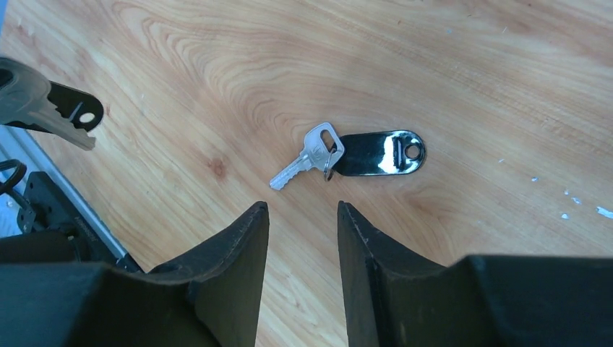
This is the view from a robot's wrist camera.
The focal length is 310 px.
Input: Given the gripper's current pointing direction, how far ahead of the fingertips is the key seen at (309, 157)?
[A] 36 mm
[B] 26 mm
[C] 18 mm
[D] 13 mm
Output: A
Input: Side offset from my fingertips to the key seen at (309, 157) (mm)?
Output: 9 mm to the right
